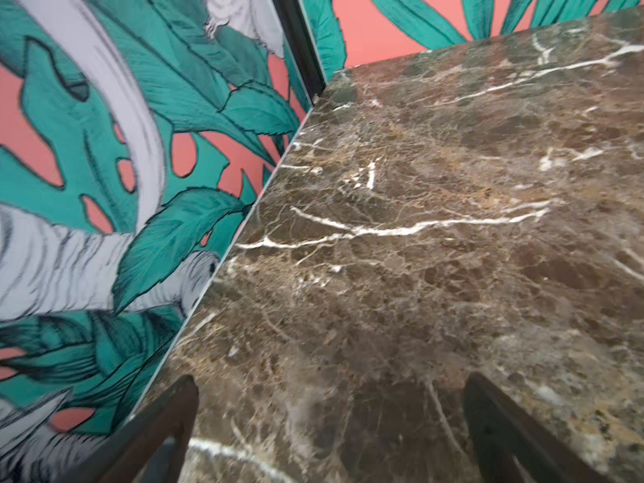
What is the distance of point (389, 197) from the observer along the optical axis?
0.854 feet

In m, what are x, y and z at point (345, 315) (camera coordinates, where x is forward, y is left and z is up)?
(0.209, -0.018, -0.052)

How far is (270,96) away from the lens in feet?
1.383

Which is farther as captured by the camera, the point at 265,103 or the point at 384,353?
the point at 265,103

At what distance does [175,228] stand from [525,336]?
1.064 ft

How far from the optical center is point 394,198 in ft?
0.840

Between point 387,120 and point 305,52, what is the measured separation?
0.757ft

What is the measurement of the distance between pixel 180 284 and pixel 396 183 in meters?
0.261

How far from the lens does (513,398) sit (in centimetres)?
14.7

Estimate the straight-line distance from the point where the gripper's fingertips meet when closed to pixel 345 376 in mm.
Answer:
97

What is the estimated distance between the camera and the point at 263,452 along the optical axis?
0.178 meters

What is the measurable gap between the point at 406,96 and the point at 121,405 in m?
0.454

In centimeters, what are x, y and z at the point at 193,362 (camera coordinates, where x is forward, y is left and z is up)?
(23.5, 10.7, -9.5)

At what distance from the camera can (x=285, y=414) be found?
0.185 metres

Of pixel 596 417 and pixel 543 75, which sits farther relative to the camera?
pixel 543 75

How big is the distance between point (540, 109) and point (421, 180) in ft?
0.430

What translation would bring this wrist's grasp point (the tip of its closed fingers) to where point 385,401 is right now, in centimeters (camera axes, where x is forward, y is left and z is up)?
(7.2, -3.7, -4.3)

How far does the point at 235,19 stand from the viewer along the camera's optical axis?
0.349 metres

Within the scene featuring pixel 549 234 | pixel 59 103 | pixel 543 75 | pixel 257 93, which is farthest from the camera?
pixel 257 93

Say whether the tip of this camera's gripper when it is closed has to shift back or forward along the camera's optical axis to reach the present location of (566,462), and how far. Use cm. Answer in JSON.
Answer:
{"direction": "back", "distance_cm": 3.7}

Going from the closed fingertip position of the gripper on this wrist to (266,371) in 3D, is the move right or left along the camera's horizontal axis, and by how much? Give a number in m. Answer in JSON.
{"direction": "left", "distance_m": 0.043}

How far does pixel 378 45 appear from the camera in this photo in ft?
1.385

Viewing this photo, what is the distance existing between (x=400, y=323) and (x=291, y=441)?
3.91 inches

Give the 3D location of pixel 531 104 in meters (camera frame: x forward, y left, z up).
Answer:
(0.260, -0.208, 0.128)

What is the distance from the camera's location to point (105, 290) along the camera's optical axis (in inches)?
10.01

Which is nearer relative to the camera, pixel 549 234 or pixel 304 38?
pixel 549 234

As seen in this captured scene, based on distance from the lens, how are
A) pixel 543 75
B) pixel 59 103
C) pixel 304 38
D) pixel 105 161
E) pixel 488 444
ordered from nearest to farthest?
1. pixel 488 444
2. pixel 59 103
3. pixel 105 161
4. pixel 543 75
5. pixel 304 38
